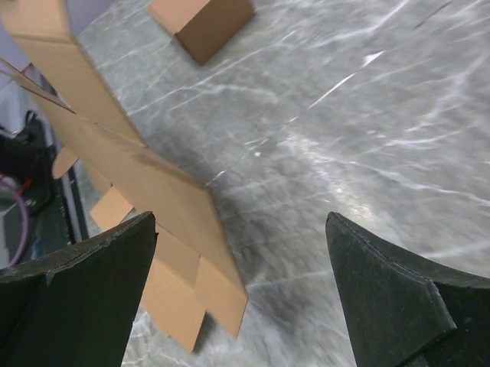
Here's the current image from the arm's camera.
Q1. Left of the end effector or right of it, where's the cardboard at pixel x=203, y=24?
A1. Left.

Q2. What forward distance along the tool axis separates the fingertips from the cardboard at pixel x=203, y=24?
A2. 32.8 cm.

